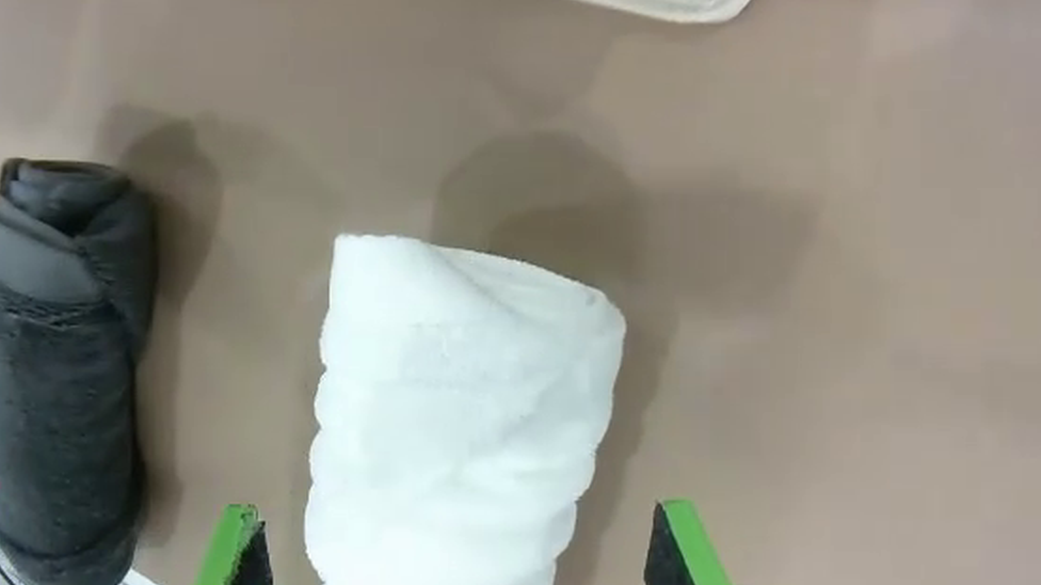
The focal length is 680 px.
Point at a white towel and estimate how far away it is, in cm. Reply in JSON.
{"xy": [452, 490], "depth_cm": 16.5}
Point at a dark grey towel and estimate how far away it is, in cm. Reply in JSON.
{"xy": [61, 380], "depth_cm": 22.7}
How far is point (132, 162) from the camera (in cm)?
26.4
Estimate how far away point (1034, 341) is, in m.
0.167
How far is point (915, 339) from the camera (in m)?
0.182
